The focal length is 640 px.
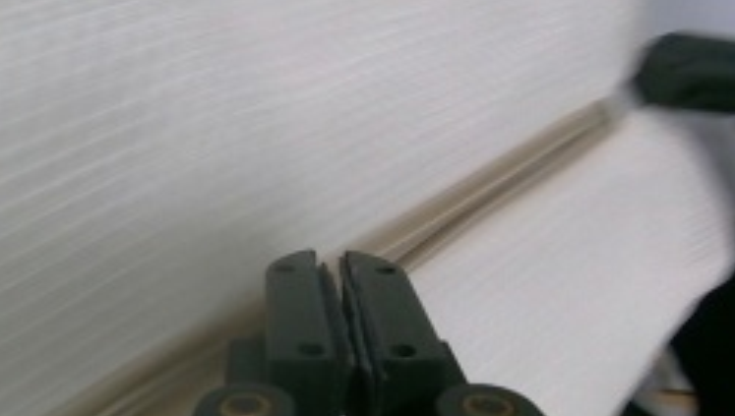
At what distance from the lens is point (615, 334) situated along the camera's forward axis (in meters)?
0.24

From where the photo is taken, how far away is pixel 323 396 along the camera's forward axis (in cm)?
7.8

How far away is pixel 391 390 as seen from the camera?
78mm

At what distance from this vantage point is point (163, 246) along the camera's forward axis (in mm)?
116

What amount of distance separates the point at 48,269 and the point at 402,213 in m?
0.11

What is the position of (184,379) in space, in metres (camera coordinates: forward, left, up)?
(0.116, 0.034, -0.032)

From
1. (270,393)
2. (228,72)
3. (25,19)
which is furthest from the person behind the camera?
(228,72)

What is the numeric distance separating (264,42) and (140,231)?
64 millimetres

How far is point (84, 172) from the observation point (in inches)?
4.07

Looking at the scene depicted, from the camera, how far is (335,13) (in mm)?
177

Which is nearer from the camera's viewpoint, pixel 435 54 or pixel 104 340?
pixel 104 340

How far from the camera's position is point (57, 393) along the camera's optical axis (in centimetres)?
9.1

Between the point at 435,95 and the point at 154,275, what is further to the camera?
the point at 435,95

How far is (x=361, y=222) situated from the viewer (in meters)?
0.17

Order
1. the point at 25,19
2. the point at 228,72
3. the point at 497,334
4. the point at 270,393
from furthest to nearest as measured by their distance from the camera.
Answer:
the point at 497,334 > the point at 228,72 > the point at 25,19 > the point at 270,393

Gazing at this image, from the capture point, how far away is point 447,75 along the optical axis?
0.20 meters

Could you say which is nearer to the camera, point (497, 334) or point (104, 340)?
point (104, 340)

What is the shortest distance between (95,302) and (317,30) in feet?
0.33

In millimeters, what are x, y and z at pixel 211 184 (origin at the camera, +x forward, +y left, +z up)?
(131, 32, 5)

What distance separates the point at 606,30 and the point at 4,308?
0.25 m

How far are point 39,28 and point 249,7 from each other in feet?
0.20

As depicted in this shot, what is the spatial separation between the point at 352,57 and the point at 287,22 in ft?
0.07

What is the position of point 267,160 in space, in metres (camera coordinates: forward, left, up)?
(0.148, 0.023, 0.011)
